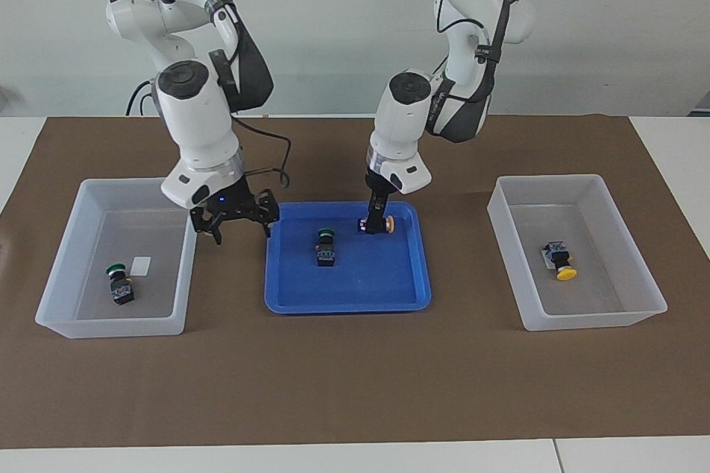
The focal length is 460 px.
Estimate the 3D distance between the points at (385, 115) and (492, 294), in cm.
45.1
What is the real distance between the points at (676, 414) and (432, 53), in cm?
143.4
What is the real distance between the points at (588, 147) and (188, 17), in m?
1.072
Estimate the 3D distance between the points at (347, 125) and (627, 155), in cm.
72.8
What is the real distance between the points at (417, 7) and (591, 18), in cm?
68.5
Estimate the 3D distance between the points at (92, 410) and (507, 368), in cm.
75.3
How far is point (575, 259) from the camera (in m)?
0.986
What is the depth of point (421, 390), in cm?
83.4
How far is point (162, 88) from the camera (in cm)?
58.8
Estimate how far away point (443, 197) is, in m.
1.099
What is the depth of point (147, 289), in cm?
93.6
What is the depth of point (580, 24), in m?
1.768
